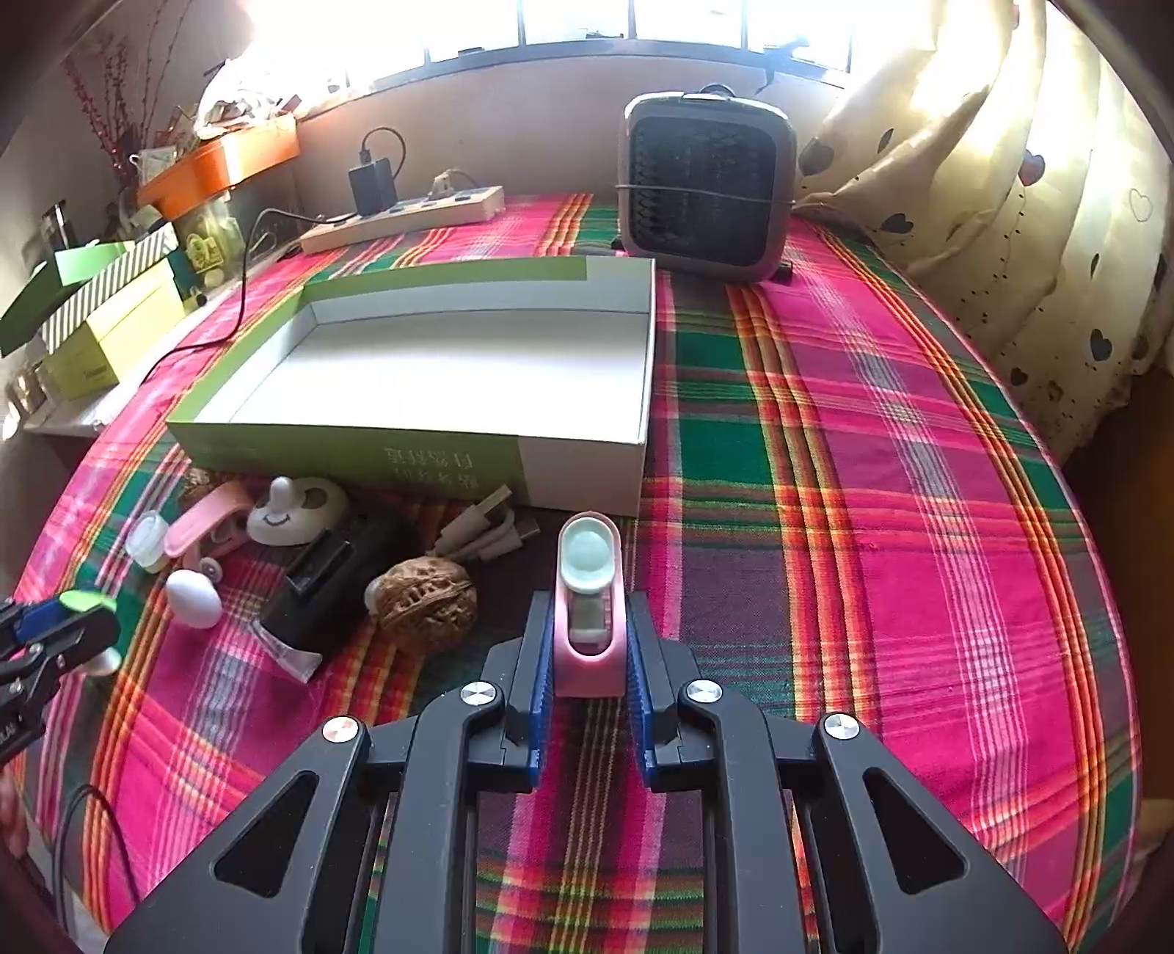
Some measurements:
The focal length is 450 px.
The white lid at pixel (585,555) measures 0.014 m across.
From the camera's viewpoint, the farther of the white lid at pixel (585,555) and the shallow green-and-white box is the shallow green-and-white box.
